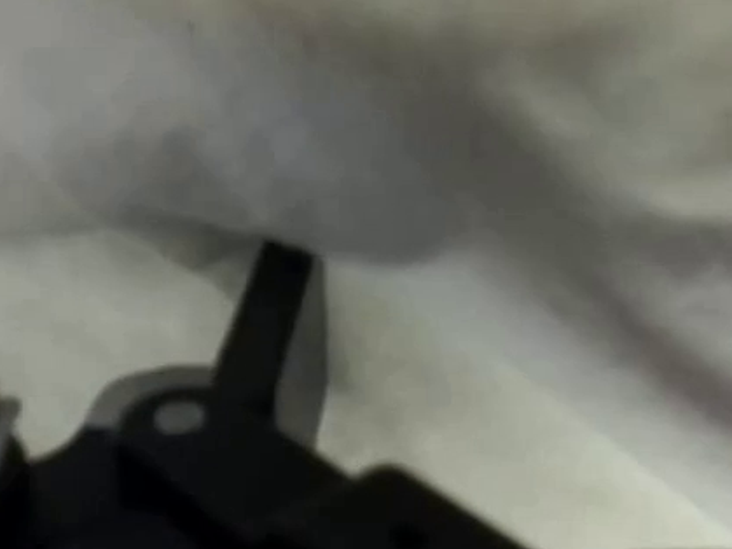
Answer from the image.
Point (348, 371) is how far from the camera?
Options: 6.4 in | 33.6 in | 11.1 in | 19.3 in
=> 6.4 in
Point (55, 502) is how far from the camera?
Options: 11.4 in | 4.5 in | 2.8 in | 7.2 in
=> 4.5 in
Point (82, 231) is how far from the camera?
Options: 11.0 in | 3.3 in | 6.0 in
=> 6.0 in
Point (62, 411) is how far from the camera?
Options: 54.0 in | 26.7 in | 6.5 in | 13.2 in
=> 6.5 in
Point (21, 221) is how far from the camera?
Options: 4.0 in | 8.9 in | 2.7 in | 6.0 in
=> 6.0 in
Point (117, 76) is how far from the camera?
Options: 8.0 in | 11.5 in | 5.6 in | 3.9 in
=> 5.6 in
